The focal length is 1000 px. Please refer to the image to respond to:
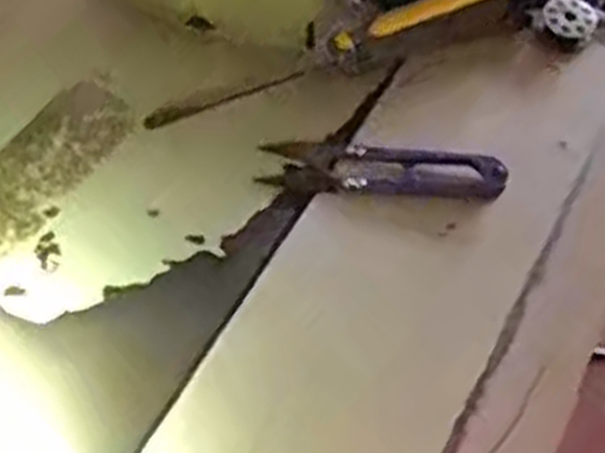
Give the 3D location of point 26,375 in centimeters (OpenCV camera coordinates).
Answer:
(-9.9, 5.3, 37.0)

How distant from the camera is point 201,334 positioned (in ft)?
1.26

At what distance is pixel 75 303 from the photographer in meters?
0.38

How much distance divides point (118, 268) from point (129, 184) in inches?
1.56

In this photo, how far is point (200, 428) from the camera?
360 millimetres

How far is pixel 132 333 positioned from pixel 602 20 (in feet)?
0.85

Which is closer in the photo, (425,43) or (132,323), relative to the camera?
(132,323)

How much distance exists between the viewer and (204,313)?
0.39 m

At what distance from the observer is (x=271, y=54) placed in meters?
0.45

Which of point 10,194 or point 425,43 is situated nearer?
point 10,194

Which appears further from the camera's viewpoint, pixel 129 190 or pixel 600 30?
pixel 600 30

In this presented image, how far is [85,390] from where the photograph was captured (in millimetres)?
371

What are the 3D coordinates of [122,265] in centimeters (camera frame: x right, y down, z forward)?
(-6.9, 1.5, 39.3)

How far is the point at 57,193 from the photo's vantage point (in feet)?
1.35

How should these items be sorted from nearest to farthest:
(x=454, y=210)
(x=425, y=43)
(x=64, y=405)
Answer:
1. (x=64, y=405)
2. (x=454, y=210)
3. (x=425, y=43)

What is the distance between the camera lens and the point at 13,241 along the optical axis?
1.307 feet

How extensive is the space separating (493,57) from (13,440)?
0.26 metres

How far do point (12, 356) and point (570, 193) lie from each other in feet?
0.76

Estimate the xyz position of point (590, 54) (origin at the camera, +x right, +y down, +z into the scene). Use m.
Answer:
(0.136, -0.081, 0.462)

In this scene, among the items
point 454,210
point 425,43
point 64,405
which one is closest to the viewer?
point 64,405

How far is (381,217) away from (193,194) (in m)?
0.08

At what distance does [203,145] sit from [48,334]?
10.0 centimetres

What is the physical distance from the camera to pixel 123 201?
1.343ft
